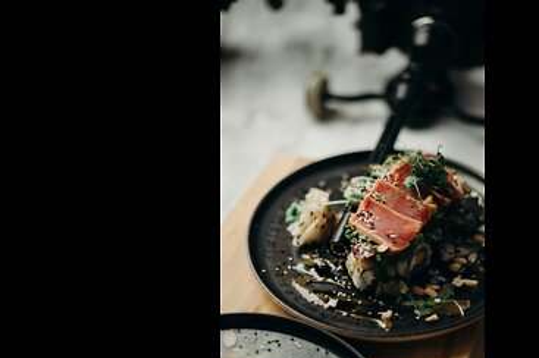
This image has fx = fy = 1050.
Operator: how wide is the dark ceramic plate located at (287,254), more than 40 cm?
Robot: no
